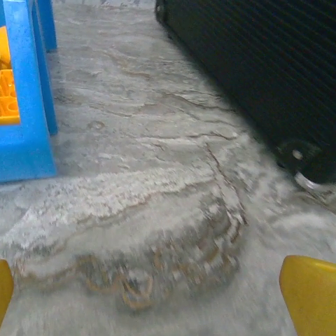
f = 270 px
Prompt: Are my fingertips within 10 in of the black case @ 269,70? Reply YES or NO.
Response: YES

